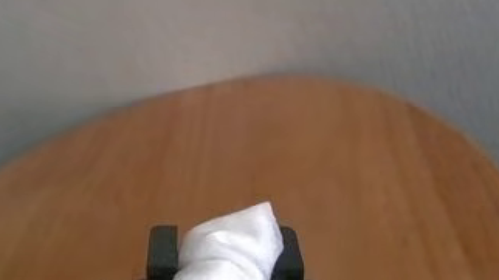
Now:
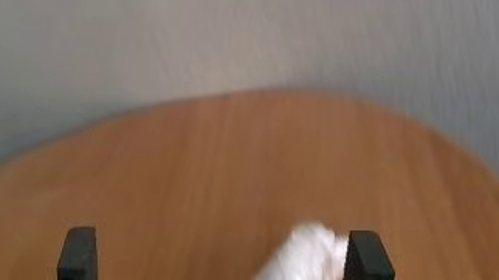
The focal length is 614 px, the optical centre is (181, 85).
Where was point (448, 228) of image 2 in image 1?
[428, 198]
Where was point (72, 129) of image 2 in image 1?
[62, 130]
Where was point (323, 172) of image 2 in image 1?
[305, 153]
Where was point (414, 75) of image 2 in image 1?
[393, 51]
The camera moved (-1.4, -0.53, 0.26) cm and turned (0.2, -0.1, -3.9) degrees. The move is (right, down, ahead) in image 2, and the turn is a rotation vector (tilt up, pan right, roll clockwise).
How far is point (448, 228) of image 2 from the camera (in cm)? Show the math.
In image 1: (428, 198)
Lens distortion: small
Without the rotation = (428, 198) rotated by (-0.2, 0.1, 3.9) degrees = (421, 217)
Parallax in x = 421 - 448 = -27 px
Pixels from centre = 421 - 181 = 240 px
Depth = (focal length * move right - pixels from centre * move ahead) / parallax = (614 * (-1.4) - 240 * 0.26) / (-27) = (-859.6 - 62.4) / (-27) = -922 / (-27) = 34.1 cm
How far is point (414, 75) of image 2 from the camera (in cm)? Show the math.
In image 1: (393, 51)
Lens distortion: small
Without the rotation = (393, 51) rotated by (-0.2, 0.1, 3.9) degrees = (396, 68)
Parallax in x = 396 - 414 = -18 px
Pixels from centre = 396 - 181 = 215 px
Depth = (focal length * move right - pixels from centre * move ahead) / parallax = (614 * (-1.4) - 215 * 0.26) / (-18) = (-859.6 - 55.9) / (-18) = -915.5 / (-18) = 50.9 cm
